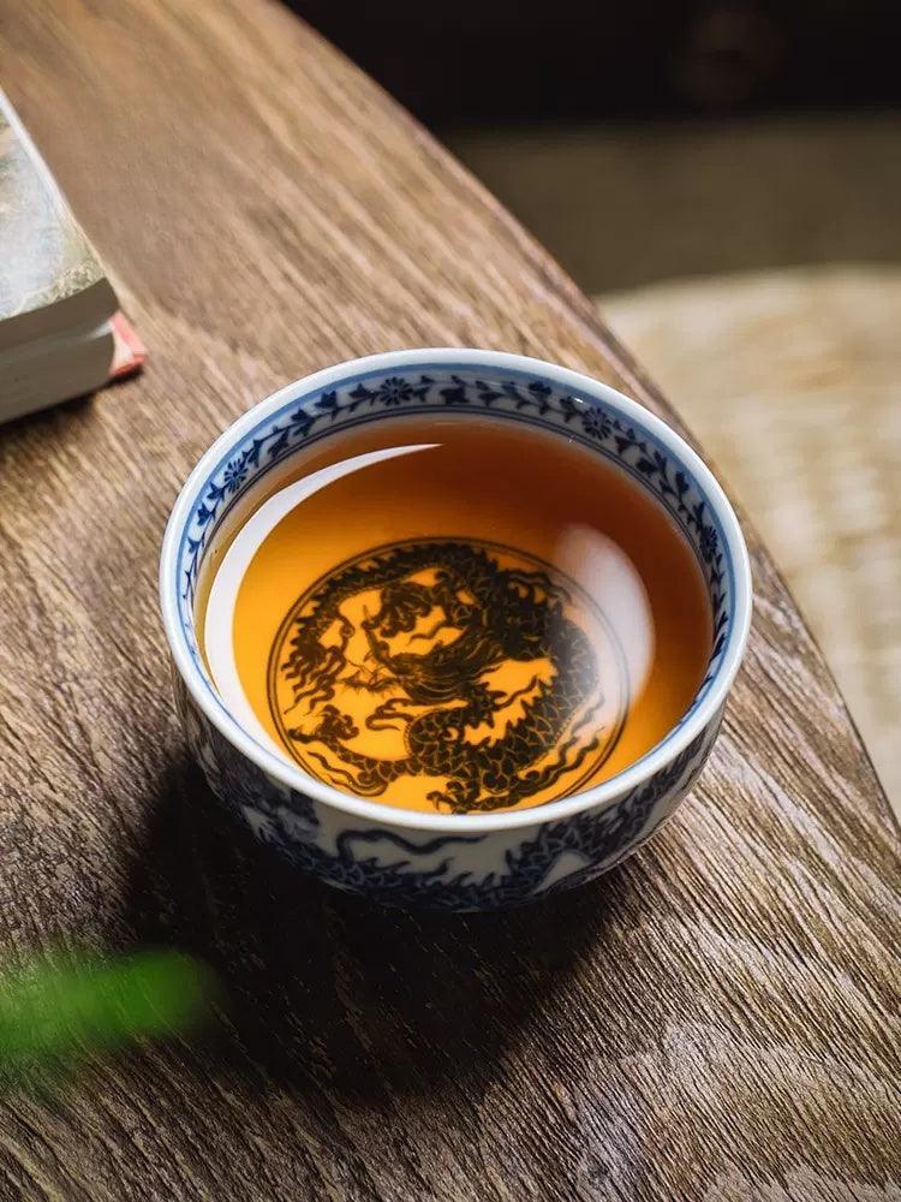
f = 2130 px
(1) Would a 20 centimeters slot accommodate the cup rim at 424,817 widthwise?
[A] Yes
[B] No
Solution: A
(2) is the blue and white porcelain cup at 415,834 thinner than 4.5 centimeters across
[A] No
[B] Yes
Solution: A
